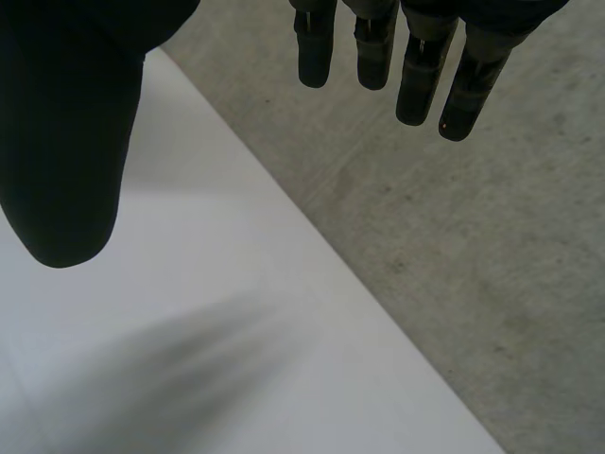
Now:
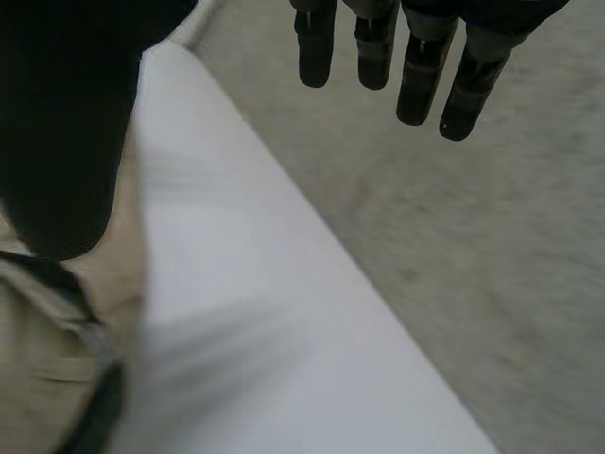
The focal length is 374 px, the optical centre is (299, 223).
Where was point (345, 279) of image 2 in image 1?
[331, 275]
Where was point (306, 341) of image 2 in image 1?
[295, 342]
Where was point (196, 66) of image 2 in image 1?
[164, 60]
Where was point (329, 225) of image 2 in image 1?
[312, 220]
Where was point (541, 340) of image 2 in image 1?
[533, 326]
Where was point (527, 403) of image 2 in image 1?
[522, 391]
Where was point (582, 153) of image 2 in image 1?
[566, 133]
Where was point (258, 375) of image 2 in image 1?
[246, 381]
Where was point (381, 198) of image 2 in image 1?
[364, 189]
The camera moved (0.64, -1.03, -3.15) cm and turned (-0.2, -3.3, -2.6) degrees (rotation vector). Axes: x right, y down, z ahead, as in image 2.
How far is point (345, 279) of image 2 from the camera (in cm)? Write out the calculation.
Same point in image 1: (331, 275)
Lens distortion: small
Corrected for the turn = (331, 275) rotated by (0.2, 3.3, 2.6) degrees = (350, 276)
Shift in x = 350 - 345 = 5 px, too small to triangulate
Depth ≈ 67.3 cm
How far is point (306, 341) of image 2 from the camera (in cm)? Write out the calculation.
Same point in image 1: (295, 342)
Lens distortion: small
Corrected for the turn = (295, 342) rotated by (0.2, 3.3, 2.6) degrees = (311, 341)
Shift in x = 311 - 306 = 5 px, too small to triangulate
Depth ≈ 52.3 cm
